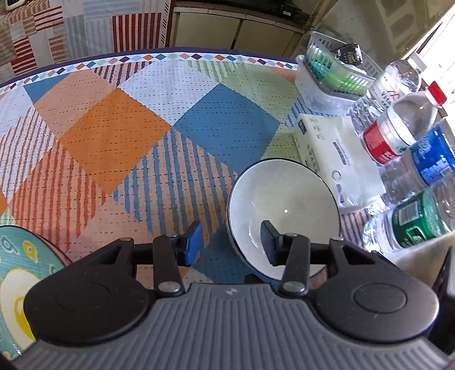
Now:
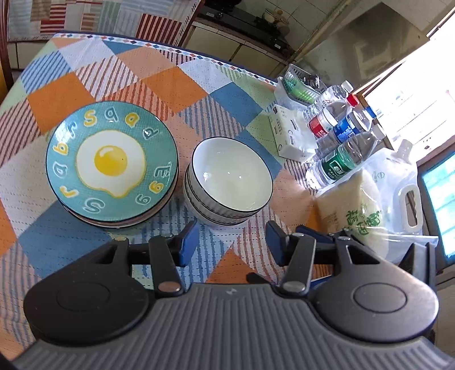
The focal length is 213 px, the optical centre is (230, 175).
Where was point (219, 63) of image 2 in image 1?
[196, 56]
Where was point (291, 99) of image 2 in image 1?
[326, 93]
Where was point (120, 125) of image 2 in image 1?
[24, 259]
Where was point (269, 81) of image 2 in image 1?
[284, 65]
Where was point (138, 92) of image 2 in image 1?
[52, 168]
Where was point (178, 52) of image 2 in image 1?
[124, 61]
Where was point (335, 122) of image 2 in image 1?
[411, 139]
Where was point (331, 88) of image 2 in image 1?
[394, 69]
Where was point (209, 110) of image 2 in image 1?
[173, 163]
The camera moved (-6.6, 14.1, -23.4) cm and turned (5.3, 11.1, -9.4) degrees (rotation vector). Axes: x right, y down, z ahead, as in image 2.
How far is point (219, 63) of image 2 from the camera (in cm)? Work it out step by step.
In image 1: (196, 56)
Lens distortion: too large to triangulate
Depth by eye ≈ 58.8 cm
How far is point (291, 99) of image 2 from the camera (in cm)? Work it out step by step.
In image 1: (326, 93)
Lens distortion: too large to triangulate
Depth by eye ≈ 57.6 cm
